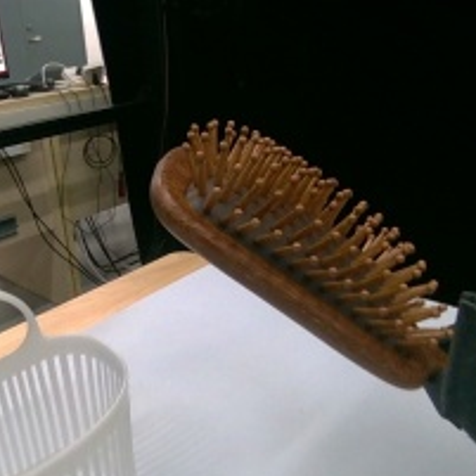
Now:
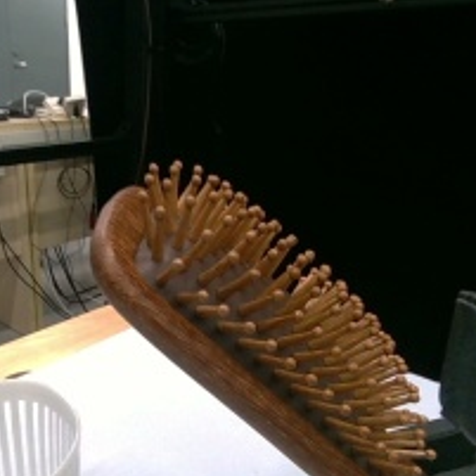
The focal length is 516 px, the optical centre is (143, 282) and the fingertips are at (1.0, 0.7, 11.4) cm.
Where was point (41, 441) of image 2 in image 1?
[91, 388]
